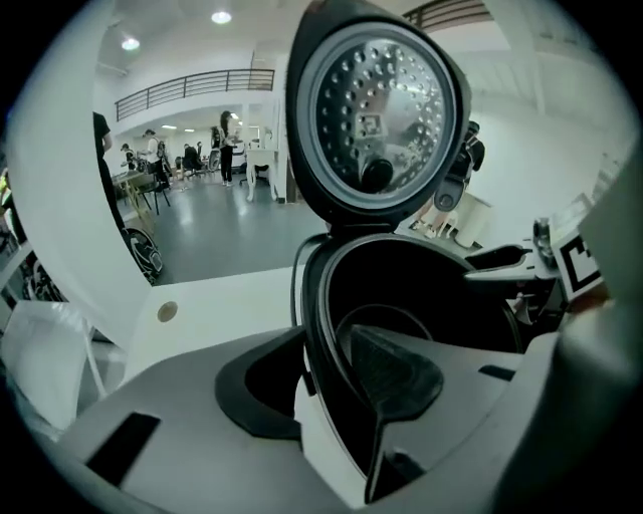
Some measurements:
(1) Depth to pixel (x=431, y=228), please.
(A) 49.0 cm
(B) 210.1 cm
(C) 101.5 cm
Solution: B
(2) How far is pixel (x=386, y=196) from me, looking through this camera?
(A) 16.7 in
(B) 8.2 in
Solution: B
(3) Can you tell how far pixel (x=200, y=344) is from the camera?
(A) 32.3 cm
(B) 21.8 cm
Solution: B
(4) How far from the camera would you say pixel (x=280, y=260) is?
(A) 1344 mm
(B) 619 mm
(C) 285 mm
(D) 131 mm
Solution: A
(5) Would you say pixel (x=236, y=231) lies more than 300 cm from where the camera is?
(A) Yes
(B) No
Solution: B
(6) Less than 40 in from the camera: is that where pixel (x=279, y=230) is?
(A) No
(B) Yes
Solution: A
